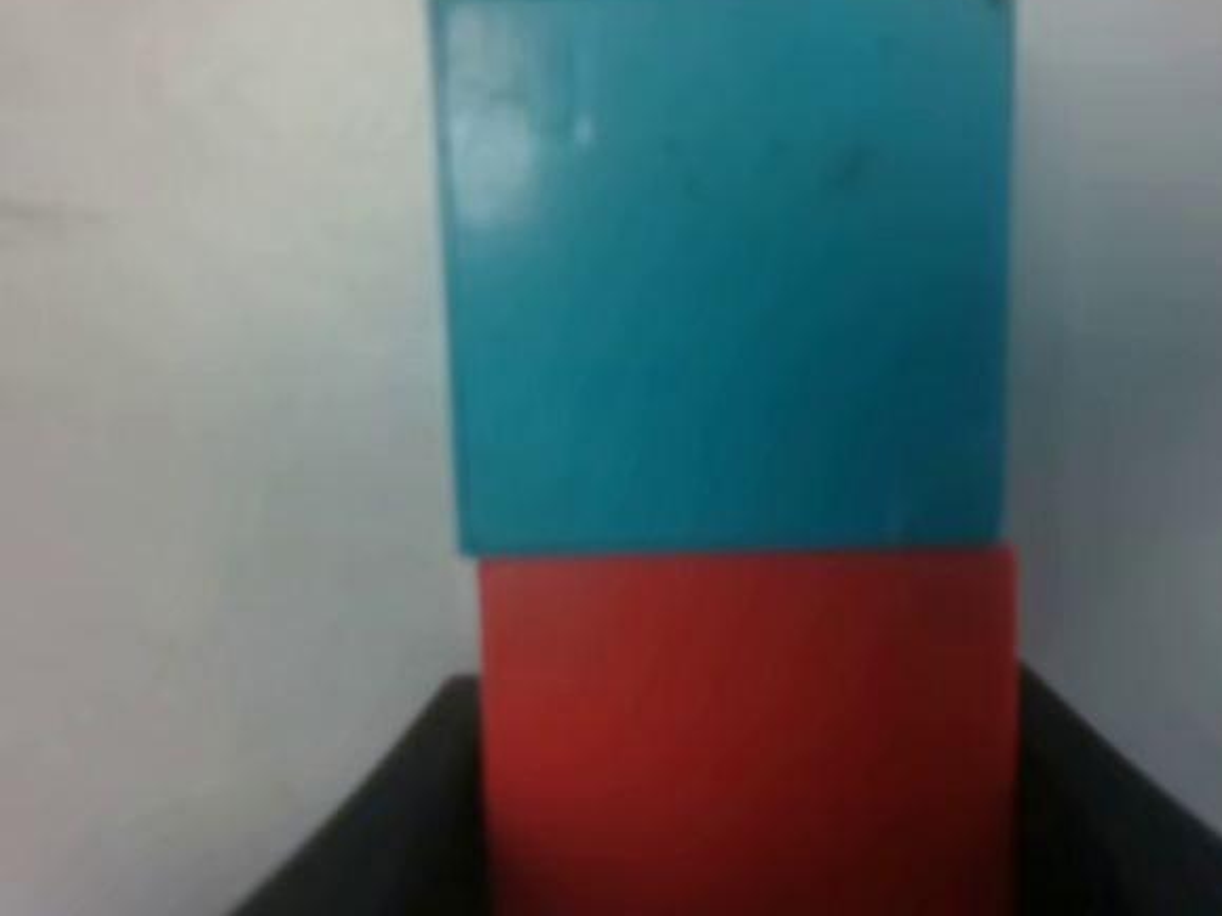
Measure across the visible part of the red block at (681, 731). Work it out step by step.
Real span ≈ 4.2 cm
Edges: (482, 731), (1016, 731)
Span in the image = 1016 - 482 = 534 px
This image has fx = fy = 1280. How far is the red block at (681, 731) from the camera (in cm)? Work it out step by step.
Distance = focal length * real span / span in the image = 1280 * 4.2 / 534 = 10.1 cm
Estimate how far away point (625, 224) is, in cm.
9.2
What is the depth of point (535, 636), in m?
0.10
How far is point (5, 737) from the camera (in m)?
0.13
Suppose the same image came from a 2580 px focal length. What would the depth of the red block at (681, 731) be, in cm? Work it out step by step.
Distance = focal length * real span / span in the image = 2580 * 4.2 / 534 = 20.3 cm
